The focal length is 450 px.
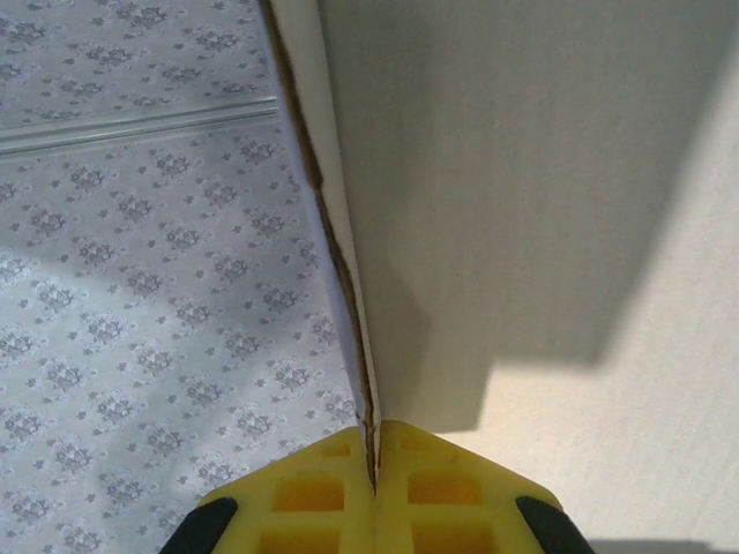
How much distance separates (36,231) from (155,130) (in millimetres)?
230

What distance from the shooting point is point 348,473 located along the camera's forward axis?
7.2 centimetres

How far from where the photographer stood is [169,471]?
637mm

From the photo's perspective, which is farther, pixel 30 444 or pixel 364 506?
pixel 30 444

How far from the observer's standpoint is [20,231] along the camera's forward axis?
2.173 feet

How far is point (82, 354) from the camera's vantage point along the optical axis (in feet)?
2.125

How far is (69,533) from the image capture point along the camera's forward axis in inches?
24.23

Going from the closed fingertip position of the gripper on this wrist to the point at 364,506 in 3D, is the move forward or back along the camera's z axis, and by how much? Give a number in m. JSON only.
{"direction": "back", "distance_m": 0.030}

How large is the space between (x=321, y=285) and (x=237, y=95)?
0.311m

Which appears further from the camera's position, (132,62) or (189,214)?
(189,214)

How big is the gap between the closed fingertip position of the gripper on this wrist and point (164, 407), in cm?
64.8

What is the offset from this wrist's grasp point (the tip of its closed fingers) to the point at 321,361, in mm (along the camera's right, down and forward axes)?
(-74, 89, 575)

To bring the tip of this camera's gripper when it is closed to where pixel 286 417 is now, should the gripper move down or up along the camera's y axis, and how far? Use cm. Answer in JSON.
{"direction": "down", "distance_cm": 16.8}

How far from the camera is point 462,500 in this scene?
7.2 centimetres

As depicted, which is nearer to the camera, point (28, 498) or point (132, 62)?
point (132, 62)

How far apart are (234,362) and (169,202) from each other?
263 mm

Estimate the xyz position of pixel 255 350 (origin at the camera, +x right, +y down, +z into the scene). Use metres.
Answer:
(-0.170, 0.107, 0.664)

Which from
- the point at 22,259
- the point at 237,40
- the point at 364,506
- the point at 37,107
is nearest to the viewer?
the point at 364,506

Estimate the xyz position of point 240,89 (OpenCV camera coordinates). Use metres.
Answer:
(-0.192, -0.278, 0.661)

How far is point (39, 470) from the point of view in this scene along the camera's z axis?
62.3cm

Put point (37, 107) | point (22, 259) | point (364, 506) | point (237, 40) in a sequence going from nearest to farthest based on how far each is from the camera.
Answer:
point (364, 506) < point (237, 40) < point (37, 107) < point (22, 259)

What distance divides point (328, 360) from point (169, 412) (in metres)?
0.240

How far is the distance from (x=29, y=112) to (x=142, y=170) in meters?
0.157

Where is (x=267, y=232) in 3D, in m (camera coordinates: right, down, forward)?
(-0.157, -0.068, 0.684)

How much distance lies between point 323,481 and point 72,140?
0.788m

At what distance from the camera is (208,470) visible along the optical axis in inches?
25.23

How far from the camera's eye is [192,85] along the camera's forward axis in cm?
63.0
